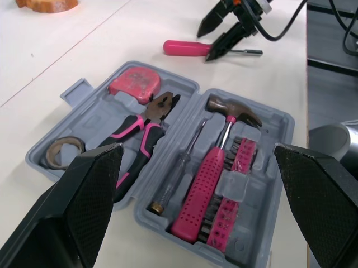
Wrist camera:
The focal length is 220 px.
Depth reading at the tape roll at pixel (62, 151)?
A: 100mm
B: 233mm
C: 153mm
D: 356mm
B
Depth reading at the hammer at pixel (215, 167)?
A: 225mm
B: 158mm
A
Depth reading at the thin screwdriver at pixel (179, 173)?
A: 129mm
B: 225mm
B
